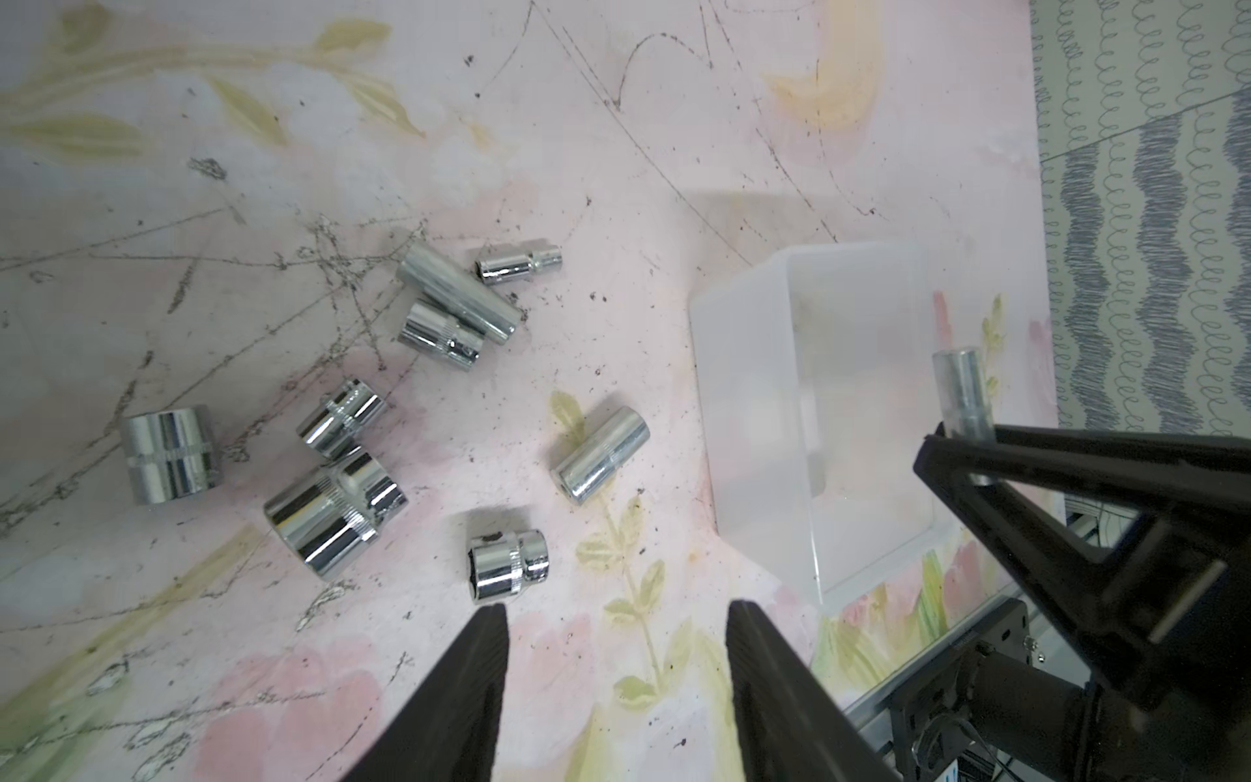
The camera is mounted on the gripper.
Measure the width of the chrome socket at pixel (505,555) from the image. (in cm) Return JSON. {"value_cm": 3.1}
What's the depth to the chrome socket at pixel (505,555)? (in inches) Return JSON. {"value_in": 6.8}
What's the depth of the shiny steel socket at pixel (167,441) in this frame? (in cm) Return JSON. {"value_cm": 13.0}
